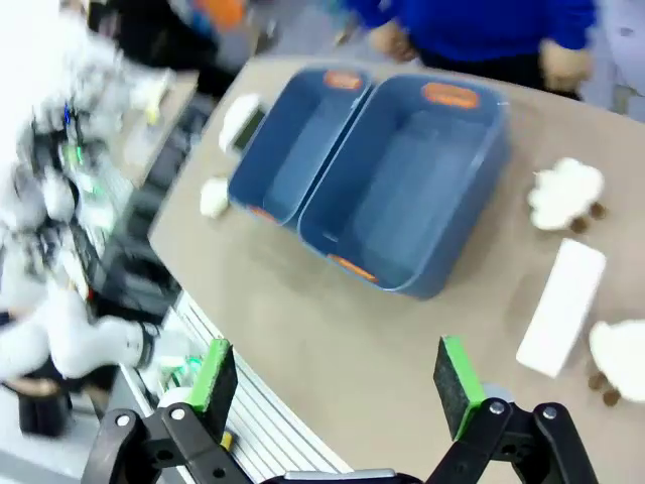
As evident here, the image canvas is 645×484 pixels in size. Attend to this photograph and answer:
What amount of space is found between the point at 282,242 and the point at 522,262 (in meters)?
0.40

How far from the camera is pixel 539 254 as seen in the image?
0.39 meters

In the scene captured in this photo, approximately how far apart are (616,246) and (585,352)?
128 millimetres

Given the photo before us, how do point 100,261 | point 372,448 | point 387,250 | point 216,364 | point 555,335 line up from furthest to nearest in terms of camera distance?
point 100,261 > point 387,250 > point 372,448 > point 555,335 > point 216,364

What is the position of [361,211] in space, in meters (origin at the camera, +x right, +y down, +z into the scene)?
(0.057, -0.056, 0.554)

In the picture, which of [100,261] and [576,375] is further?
[100,261]

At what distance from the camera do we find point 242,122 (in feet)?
2.41

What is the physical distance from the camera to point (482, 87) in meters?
0.40

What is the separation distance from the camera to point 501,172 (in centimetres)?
43.8

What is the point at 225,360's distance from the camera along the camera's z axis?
0.12m

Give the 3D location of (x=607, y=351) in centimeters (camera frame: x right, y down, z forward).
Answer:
(28.7, 10.5, 28.0)

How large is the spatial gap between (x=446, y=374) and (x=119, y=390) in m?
1.25

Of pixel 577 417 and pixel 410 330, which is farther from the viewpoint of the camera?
pixel 410 330

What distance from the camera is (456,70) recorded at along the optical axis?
25.25 inches

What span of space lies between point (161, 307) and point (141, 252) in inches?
20.56

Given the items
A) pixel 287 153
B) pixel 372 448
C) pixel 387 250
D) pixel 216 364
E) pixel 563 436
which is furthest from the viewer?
pixel 287 153

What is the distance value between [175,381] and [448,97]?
935mm

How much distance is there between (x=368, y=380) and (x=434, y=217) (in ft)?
0.78

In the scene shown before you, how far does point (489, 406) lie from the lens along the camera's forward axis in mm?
92

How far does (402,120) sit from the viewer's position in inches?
21.68

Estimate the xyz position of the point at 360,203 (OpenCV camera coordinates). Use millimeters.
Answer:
(56, -69, 558)

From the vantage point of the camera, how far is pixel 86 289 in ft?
5.44

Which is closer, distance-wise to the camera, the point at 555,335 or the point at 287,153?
the point at 555,335
